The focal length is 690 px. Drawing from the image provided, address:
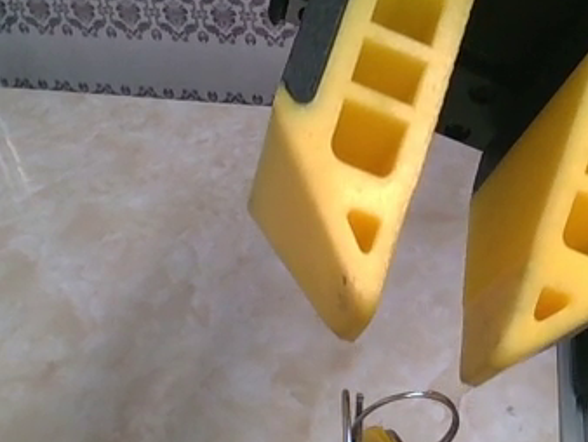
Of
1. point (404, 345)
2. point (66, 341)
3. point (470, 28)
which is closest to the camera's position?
point (470, 28)

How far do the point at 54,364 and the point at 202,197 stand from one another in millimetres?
212

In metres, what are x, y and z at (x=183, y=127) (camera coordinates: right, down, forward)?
(-0.118, -0.100, 0.754)

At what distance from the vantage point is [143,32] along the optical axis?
0.842 meters

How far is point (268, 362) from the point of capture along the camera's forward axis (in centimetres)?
49.1

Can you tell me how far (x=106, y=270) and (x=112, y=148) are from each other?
190 mm

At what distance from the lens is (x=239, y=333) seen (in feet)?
1.695

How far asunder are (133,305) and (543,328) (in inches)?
18.76

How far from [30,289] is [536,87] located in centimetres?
51.3

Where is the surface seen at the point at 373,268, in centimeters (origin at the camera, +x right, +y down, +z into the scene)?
(1.2, 0.7, 10.3)

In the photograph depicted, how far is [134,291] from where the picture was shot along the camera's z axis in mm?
562

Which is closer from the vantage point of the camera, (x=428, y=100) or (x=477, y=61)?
(x=428, y=100)

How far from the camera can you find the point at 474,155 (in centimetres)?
66.7

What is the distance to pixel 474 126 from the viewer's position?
0.551 feet

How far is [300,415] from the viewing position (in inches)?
17.91

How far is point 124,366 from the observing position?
50.1 cm

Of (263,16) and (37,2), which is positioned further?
(37,2)

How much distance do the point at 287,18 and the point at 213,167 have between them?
520 millimetres

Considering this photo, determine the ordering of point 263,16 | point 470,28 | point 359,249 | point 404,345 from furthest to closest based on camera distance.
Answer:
point 263,16 → point 404,345 → point 470,28 → point 359,249

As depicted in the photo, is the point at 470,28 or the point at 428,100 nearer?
the point at 428,100

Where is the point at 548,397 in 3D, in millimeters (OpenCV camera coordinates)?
(171, 119, 445)

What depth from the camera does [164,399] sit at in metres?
0.475

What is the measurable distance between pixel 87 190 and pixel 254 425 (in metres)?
0.327
